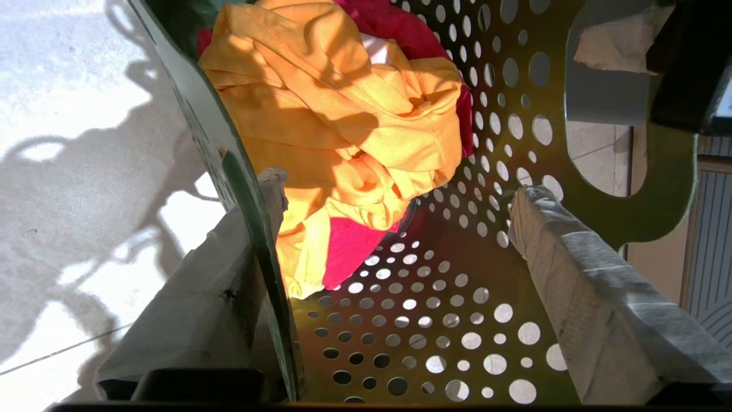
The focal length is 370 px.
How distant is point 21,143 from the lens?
0.372 meters

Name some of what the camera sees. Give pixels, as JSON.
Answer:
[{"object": "clothes", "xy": [342, 132]}]

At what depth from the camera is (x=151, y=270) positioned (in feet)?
1.459

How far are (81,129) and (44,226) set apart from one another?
0.110 m

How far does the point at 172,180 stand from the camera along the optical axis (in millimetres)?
442

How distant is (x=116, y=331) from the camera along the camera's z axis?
43.6 centimetres

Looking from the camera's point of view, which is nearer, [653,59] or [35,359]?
[653,59]

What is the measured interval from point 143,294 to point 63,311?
0.258 ft

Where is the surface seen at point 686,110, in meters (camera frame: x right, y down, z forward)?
(0.127, -0.039, 0.145)

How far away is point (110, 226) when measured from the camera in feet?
1.372

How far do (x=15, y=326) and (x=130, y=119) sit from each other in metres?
0.252

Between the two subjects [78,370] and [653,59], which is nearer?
[653,59]

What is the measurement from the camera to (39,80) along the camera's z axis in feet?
1.220

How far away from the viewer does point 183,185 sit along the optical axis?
44.9 cm

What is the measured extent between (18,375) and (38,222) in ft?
0.554

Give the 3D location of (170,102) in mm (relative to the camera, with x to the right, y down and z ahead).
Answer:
(-231, -127, 432)

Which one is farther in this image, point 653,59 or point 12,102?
point 12,102

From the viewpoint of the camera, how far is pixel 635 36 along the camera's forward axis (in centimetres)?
17.3
